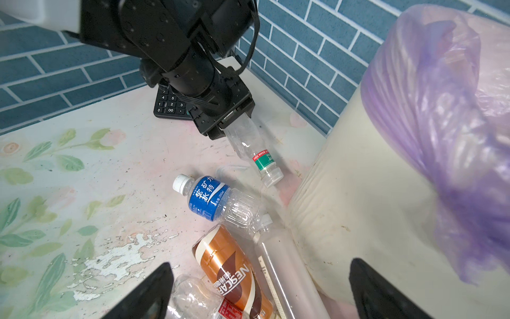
By the rule that equal-sized things look smaller with distance, which of two equal-sized objects at these positions would seem largest, the black calculator @ (169, 106) or the blue-labelled bottle @ (210, 198)? Answer in JSON.
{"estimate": "the blue-labelled bottle"}

If pixel rows were numbered from the bottom of the photo upward, which of the black calculator @ (169, 106) or the brown-labelled bottle @ (232, 265) would sit on a lower-numbered row? Answer in JSON.
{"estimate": "the brown-labelled bottle"}

After a vertical flip (top swapped with bottom), which half of the image would the part of the bin @ (344, 206) be in, left or right? Answer in JSON.
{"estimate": "right"}

